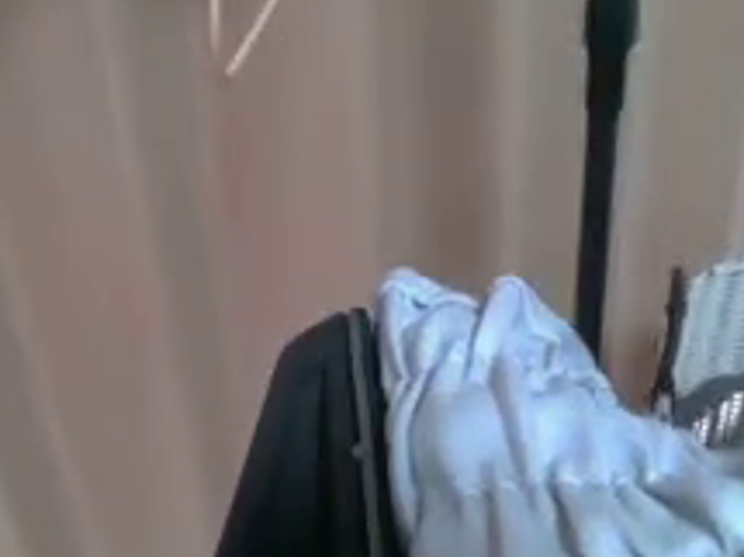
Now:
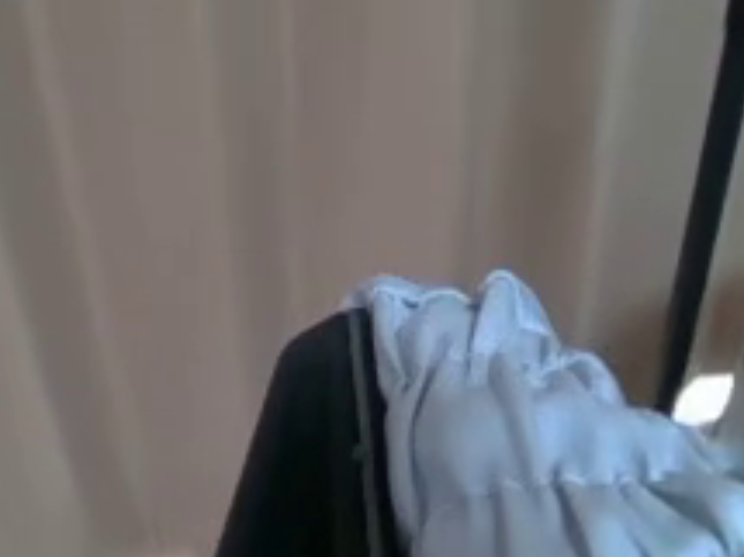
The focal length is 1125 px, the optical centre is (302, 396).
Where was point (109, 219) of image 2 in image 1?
[50, 322]
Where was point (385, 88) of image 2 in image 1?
[298, 183]
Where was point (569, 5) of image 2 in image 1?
[460, 97]
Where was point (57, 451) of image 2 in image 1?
[15, 547]
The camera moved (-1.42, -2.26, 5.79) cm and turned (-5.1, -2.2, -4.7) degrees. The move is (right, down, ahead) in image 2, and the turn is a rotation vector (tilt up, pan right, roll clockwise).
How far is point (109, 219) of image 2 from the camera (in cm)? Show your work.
Match in image 1: (50, 322)
Lens distortion: small
Without the rotation = (50, 322) rotated by (5.1, 2.2, 4.7) degrees = (104, 203)
Parallax in y = 203 - 219 = -16 px
Pixels from centre = 203 - 396 = -193 px
Depth = (focal length * move down - pixels from centre * move ahead) / parallax = (1125 * (-2.26) - (-193) * 5.79) / (-16) = (-2542.5 - (-1117.47)) / (-16) = -1425.03 / (-16) = 89.1 cm
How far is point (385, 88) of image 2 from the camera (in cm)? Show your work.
Match in image 1: (298, 183)
Lens distortion: small
Without the rotation = (298, 183) rotated by (5.1, 2.2, 4.7) degrees = (364, 79)
Parallax in x = 364 - 385 = -21 px
Pixels from centre = 364 - 302 = 62 px
Depth = (focal length * move right - pixels from centre * move ahead) / parallax = (1125 * (-1.42) - 62 * 5.79) / (-21) = (-1597.5 - 358.98) / (-21) = -1956.48 / (-21) = 93.2 cm
